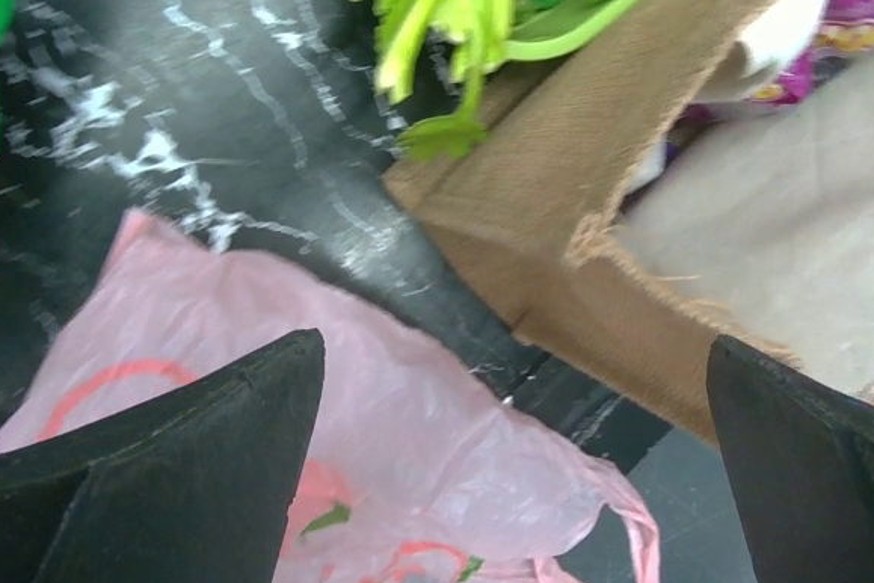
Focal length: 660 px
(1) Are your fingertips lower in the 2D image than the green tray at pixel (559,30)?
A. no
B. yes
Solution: B
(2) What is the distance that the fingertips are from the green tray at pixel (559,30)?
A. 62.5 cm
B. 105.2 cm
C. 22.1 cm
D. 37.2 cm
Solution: C
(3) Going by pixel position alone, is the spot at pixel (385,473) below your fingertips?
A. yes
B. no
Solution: A
